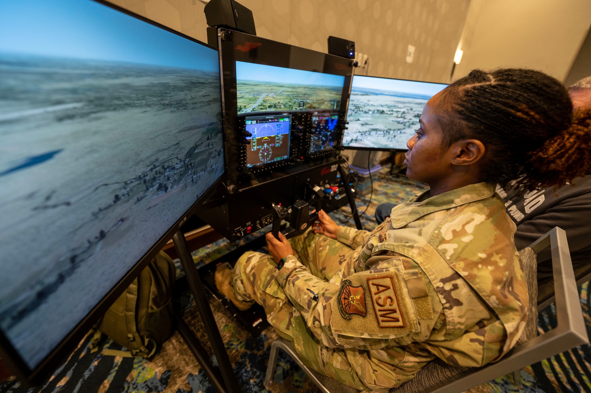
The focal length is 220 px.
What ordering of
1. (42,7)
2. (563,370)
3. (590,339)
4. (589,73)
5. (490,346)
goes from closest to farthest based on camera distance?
(42,7)
(490,346)
(563,370)
(590,339)
(589,73)

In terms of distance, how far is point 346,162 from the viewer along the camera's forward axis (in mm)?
1856

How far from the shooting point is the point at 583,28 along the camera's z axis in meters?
3.19

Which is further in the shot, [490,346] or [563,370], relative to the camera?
[563,370]

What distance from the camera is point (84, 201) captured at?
357mm

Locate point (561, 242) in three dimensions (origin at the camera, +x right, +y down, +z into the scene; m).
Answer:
(0.73, 0.13, 0.62)

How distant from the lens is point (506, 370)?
465 millimetres

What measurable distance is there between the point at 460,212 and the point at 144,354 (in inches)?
56.3

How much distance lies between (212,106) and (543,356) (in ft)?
3.47

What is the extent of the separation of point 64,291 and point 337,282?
73 centimetres

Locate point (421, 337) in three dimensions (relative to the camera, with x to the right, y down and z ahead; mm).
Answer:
(297, 332, 531)

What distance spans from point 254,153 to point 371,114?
1.25 meters

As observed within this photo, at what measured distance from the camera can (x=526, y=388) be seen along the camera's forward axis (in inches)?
42.3

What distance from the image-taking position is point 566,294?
1.43 feet

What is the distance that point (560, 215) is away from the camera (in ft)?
2.87

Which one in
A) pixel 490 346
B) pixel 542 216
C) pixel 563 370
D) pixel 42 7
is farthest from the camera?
pixel 563 370

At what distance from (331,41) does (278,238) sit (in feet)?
3.89

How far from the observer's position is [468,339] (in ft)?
1.65

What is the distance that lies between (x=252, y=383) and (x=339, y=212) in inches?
66.2

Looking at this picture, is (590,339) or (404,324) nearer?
(404,324)

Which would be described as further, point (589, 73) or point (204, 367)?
point (589, 73)

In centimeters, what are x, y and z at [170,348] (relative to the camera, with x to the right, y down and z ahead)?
(-64, 78, 115)

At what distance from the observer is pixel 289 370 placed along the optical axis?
1100 millimetres
